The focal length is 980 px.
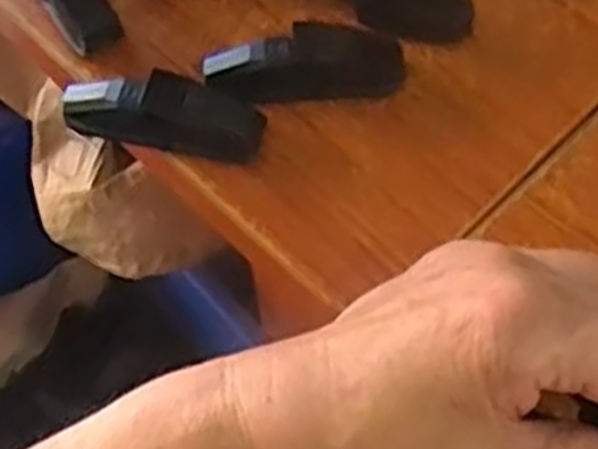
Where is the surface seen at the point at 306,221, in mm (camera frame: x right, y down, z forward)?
(3, -1, 353)

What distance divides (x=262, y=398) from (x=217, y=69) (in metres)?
0.14

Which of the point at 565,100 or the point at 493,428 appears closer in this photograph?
the point at 493,428

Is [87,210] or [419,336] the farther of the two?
[87,210]

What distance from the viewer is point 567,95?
0.37m

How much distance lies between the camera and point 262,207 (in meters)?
0.36

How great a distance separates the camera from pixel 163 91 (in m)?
0.35

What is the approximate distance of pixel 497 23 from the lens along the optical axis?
391mm

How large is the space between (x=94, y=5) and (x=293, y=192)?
4.28 inches

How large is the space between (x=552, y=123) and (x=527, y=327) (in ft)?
0.43

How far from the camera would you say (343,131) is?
370 mm

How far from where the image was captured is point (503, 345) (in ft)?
0.85

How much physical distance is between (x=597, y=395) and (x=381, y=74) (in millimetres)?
159

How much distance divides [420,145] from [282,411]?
5.19 inches

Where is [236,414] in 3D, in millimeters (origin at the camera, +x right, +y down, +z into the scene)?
(-18, 54, 278)

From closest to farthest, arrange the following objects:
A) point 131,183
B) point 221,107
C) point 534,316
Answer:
1. point 534,316
2. point 221,107
3. point 131,183

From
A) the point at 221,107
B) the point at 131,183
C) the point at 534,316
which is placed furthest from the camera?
the point at 131,183

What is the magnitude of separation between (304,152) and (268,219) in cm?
3.1

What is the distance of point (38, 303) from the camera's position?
2.763 ft

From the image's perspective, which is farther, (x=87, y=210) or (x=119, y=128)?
(x=87, y=210)

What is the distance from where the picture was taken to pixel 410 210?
35.3 cm

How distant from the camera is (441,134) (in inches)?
14.44

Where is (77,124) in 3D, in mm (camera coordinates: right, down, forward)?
(-83, -37, 371)
